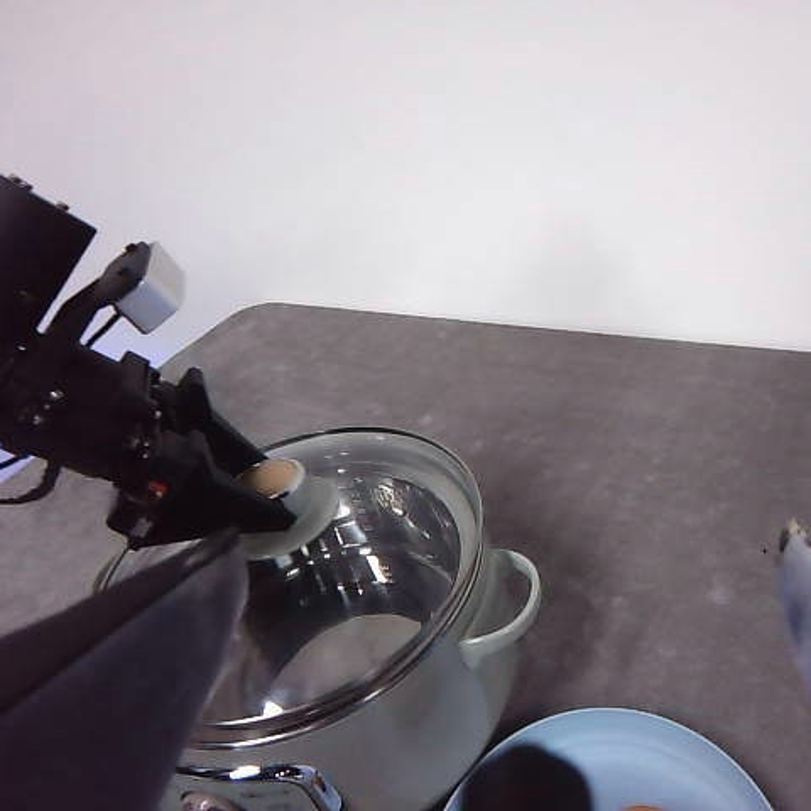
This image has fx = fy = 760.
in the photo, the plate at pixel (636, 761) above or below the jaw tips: below
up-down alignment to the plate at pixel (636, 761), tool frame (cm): down by 30
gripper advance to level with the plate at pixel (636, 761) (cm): 24
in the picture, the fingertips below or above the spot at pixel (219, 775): above
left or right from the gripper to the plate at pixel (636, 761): right
